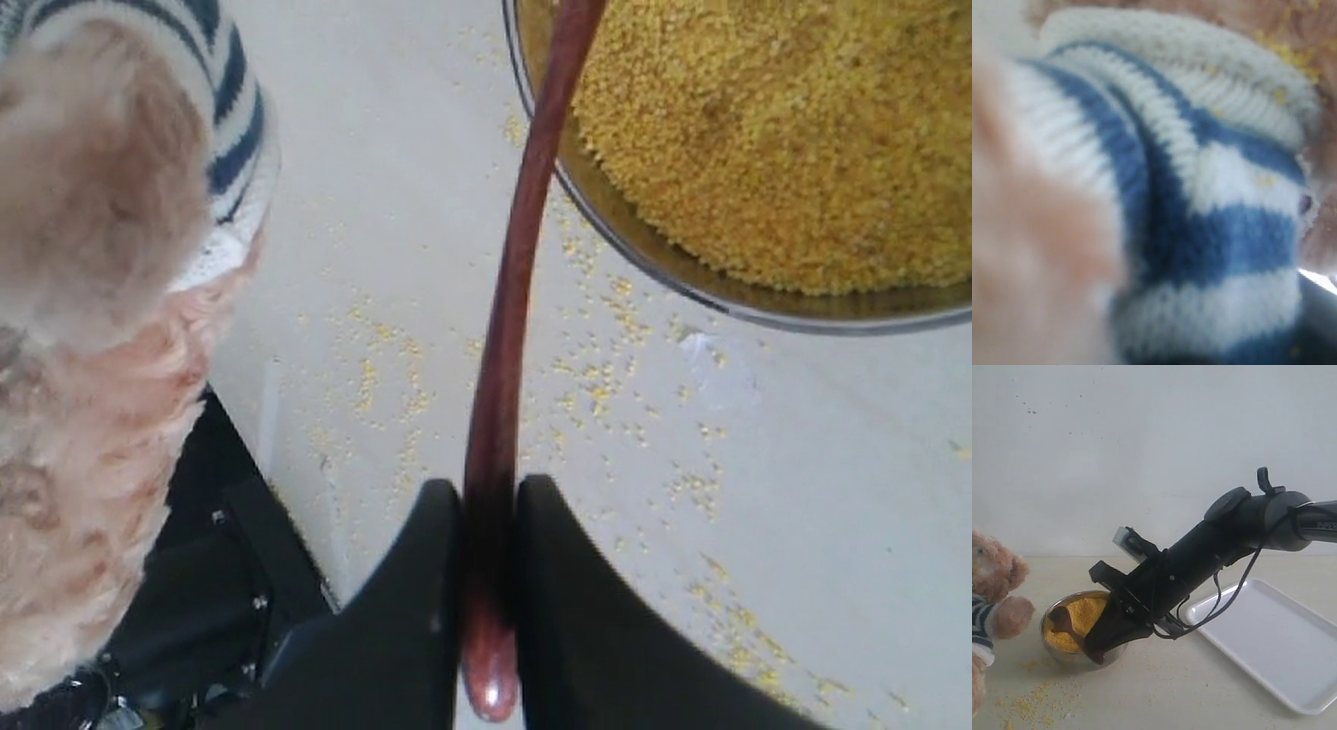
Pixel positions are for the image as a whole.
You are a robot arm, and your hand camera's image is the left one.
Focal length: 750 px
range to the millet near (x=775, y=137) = 0.139 m
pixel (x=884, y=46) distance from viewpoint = 0.126 m
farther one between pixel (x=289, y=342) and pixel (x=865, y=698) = pixel (x=289, y=342)
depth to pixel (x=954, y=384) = 0.165 m
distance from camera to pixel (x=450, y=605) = 0.089 m
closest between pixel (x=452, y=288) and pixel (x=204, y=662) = pixel (x=452, y=288)
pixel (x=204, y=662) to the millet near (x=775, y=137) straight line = 0.456 m
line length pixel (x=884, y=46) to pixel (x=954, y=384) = 0.079 m
